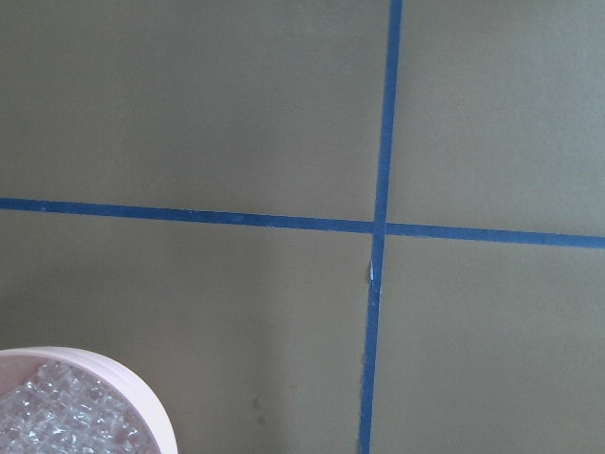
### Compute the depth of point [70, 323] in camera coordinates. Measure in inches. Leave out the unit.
15.1

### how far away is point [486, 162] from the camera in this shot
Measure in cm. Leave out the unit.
37.6

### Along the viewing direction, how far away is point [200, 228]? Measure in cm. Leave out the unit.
38.1

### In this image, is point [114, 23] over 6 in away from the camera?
yes

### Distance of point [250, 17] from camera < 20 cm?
no

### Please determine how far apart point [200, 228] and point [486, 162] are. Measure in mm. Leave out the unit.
251

